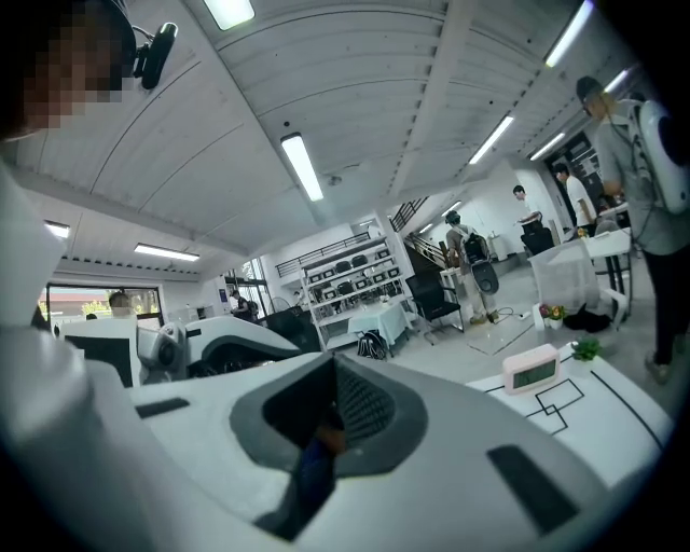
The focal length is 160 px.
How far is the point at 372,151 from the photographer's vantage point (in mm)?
2031

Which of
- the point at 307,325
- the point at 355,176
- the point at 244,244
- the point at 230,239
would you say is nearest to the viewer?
the point at 307,325

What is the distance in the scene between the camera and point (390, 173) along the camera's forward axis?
8.806 ft

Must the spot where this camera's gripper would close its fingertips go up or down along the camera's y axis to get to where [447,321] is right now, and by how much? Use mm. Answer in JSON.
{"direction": "down", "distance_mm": 723}

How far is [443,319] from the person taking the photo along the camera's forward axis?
2.520 m

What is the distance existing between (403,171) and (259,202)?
101.58 inches

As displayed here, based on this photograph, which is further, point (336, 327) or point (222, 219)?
point (336, 327)

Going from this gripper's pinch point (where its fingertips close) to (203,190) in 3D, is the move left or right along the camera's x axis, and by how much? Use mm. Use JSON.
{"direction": "left", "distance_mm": 1684}

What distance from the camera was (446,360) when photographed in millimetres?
1507

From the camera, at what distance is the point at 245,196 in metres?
2.078

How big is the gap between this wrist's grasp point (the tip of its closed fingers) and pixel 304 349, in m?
0.972

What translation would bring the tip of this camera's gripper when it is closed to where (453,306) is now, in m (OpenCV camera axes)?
(1.552, 0.356, 1.745)

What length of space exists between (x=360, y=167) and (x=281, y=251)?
2.972 m

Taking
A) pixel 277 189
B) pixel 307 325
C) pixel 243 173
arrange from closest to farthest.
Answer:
1. pixel 307 325
2. pixel 243 173
3. pixel 277 189

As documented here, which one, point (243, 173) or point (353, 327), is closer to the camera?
point (243, 173)

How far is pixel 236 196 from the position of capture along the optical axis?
2.000m

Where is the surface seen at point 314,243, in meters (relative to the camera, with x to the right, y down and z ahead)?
(-0.587, -0.888, 4.366)

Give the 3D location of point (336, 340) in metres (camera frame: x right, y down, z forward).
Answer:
(0.024, 1.386, 3.357)

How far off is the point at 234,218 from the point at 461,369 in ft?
12.220

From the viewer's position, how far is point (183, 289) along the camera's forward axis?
10.178 ft

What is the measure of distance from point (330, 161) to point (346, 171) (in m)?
0.413

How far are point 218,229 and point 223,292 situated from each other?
206.2 cm

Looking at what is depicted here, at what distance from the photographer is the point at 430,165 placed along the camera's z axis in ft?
8.713

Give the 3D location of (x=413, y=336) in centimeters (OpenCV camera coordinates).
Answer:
(125.7, 99.4, 240.1)

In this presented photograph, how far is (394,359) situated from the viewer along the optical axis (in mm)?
2004

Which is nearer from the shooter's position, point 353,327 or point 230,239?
point 353,327

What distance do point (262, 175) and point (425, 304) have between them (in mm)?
2886
